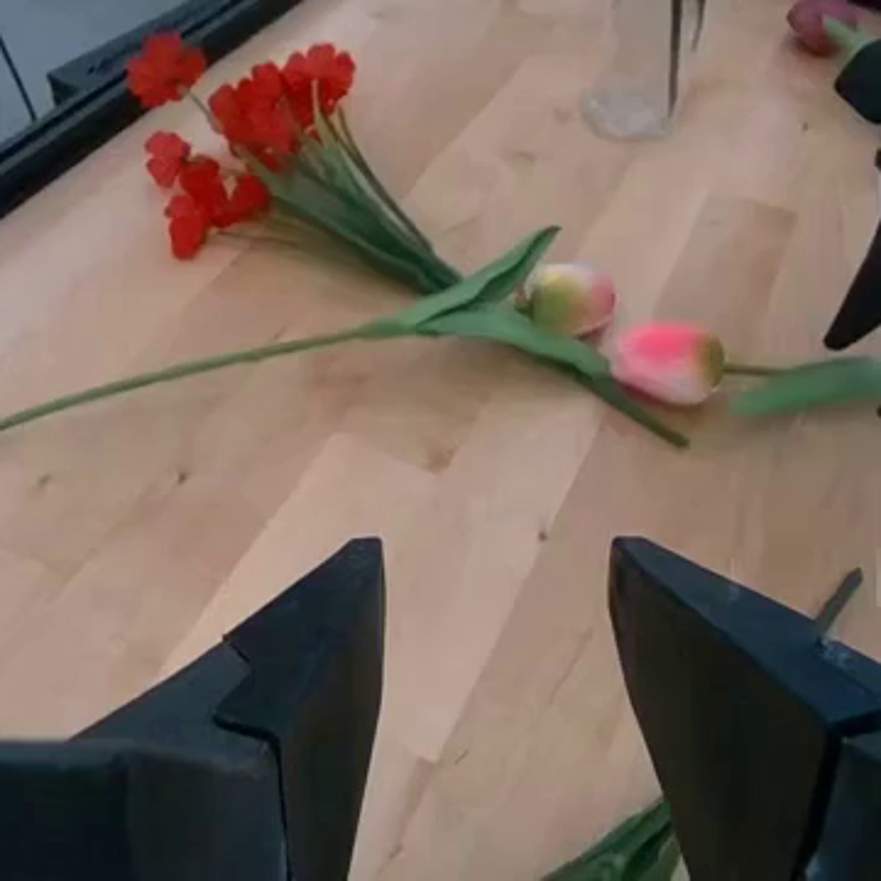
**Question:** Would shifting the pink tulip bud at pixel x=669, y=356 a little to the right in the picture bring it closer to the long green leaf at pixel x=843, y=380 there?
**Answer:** yes

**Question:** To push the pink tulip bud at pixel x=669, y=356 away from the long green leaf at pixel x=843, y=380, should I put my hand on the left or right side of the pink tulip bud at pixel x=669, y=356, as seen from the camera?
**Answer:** right

